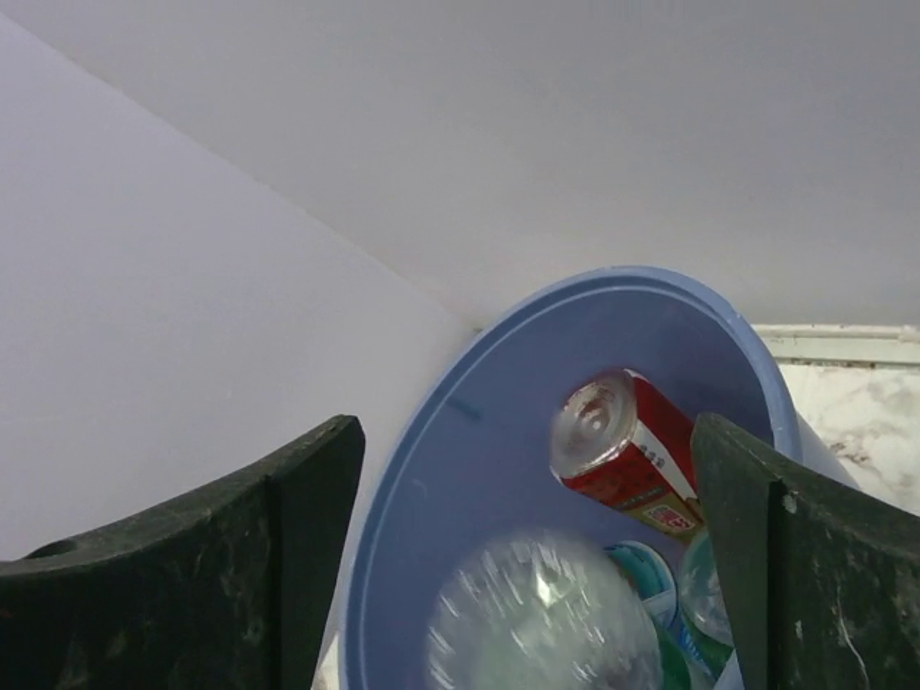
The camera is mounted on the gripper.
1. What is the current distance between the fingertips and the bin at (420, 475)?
0.231 metres
